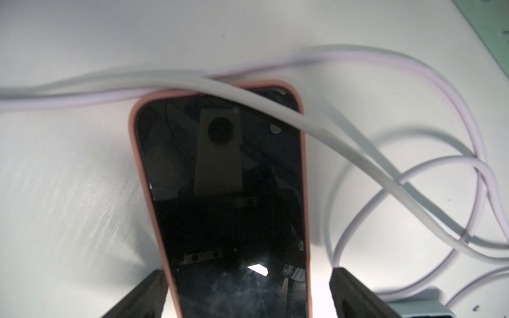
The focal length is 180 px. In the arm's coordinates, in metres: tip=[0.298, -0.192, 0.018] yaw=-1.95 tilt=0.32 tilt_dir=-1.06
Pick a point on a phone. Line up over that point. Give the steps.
Phone: pixel (227, 273)
Going straight down, the gripper lands at: (248, 268)
Offset right in the picture ~ -0.011 m
Offset up in the picture ~ -0.001 m
Picture right, in the arm's axes = (cos(yaw), sin(yaw)) = (cos(-1.95), sin(-1.95)) = (-0.370, -0.929)
Picture up, in the arm's axes = (-sin(yaw), cos(yaw)) = (0.929, -0.370)
Move = offset right * picture right + offset up * picture up = -0.011 * (-0.370, -0.929) + (-0.001) * (0.929, -0.370) = (0.003, 0.011) m
Target = tip + move = (0.298, -0.192) + (0.003, 0.011) = (0.301, -0.181) m
Distance to move = sqrt(0.003**2 + 0.011**2) = 0.011 m
Lined up to begin with (within 0.02 m)? 0.011 < 0.02, so yes
